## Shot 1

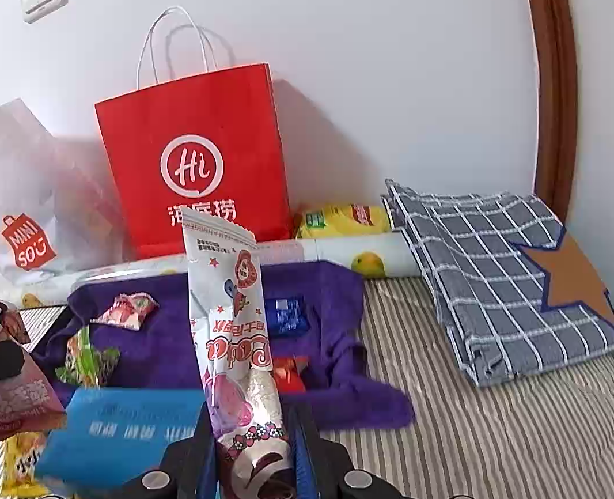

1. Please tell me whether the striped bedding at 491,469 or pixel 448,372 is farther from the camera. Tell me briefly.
Pixel 448,372 is more distant.
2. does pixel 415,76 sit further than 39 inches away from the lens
No
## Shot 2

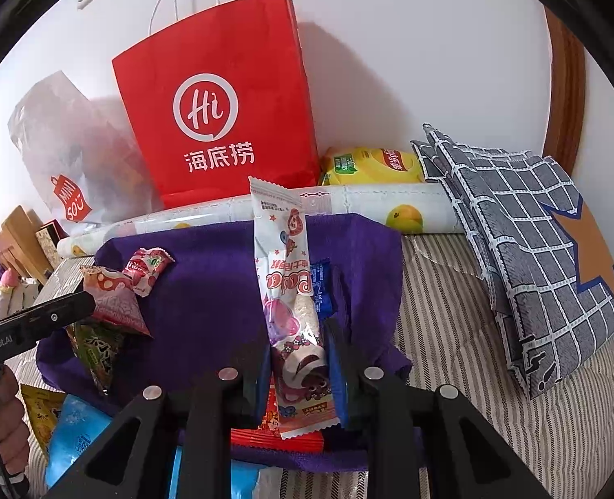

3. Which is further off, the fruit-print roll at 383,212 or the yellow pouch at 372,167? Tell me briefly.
That would be the yellow pouch.
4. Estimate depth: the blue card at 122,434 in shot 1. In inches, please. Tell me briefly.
The depth is 6.9 inches.
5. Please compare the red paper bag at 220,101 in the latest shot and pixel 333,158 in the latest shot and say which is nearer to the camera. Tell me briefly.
That would be the red paper bag at 220,101 in the latest shot.
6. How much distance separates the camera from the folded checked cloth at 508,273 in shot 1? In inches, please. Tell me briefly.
Close to 14.9 inches.
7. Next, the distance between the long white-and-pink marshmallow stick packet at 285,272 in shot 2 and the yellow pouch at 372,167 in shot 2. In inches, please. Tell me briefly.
I'd say 9.6 inches.
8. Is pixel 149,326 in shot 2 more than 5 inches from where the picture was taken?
Yes
